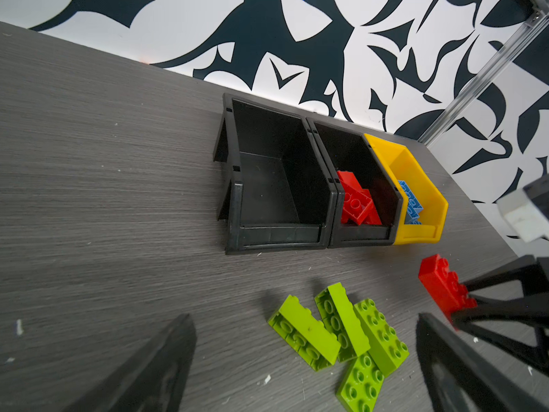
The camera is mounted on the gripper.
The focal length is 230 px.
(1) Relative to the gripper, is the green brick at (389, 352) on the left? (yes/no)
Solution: no
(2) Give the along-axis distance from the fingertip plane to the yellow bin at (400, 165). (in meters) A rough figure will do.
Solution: 0.38 m
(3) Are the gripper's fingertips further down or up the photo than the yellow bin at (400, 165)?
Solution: down
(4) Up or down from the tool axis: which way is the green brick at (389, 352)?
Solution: down
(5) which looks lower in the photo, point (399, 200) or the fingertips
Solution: the fingertips
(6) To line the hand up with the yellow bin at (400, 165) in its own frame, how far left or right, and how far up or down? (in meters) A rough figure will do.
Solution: right 0.21 m, down 0.07 m
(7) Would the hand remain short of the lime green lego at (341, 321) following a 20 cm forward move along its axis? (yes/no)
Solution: no
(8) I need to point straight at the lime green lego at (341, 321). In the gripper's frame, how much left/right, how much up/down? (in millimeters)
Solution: right 42 mm, down 124 mm
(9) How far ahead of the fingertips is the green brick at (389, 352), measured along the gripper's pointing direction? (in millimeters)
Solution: 77 mm
